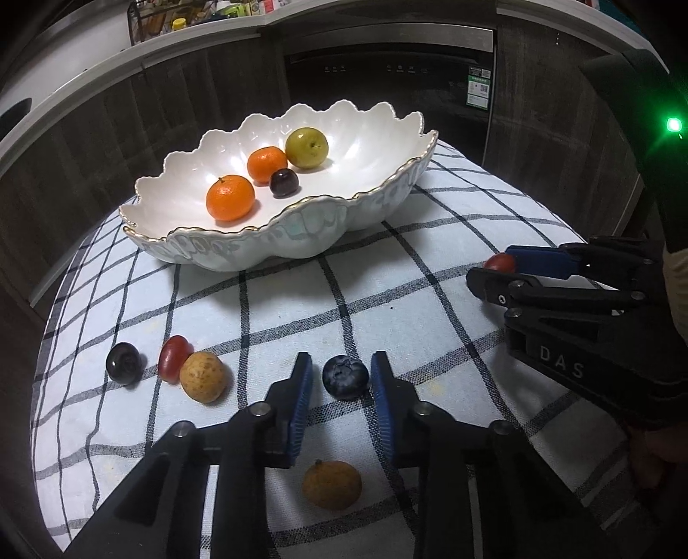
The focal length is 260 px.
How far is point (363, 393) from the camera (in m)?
0.118
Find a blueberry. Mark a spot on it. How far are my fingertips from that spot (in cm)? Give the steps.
Where the fingertips would meet: at (340, 361), depth ~ 13.1 cm
Blueberry: at (345, 375), depth ~ 11.4 cm
Ahead = object depth - fingertip depth = 11.4 - 13.1 = -1.7 cm
Right of the fingertips ~ 0.2 cm
Down from the fingertips ~ 0.2 cm
Total distance = sqrt(ahead**2 + right**2 + down**2) = sqrt((-1.7)**2 + 0.2**2 + 0.2**2) = 1.7 cm
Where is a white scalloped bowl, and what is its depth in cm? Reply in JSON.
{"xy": [378, 156], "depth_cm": 24.4}
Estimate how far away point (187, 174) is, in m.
0.244
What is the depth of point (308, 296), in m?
0.163
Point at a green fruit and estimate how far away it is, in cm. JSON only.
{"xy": [306, 148], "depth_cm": 24.3}
